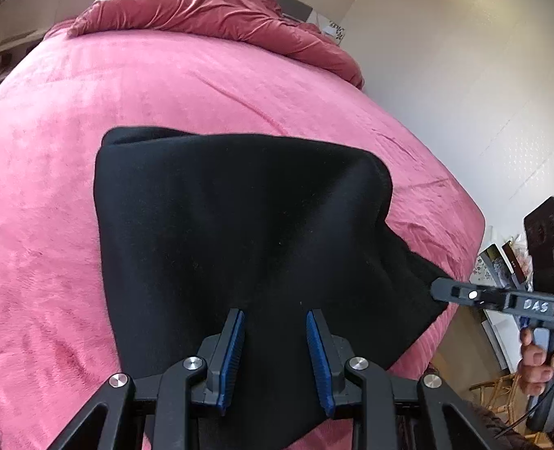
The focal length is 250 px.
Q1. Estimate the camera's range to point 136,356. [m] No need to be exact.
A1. about 0.10 meters

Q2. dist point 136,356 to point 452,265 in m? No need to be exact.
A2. about 0.54 meters

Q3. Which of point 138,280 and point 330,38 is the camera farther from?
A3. point 330,38

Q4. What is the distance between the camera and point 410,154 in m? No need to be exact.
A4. about 0.76 meters

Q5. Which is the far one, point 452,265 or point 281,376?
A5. point 452,265

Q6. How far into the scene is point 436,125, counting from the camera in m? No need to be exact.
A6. about 1.53 meters

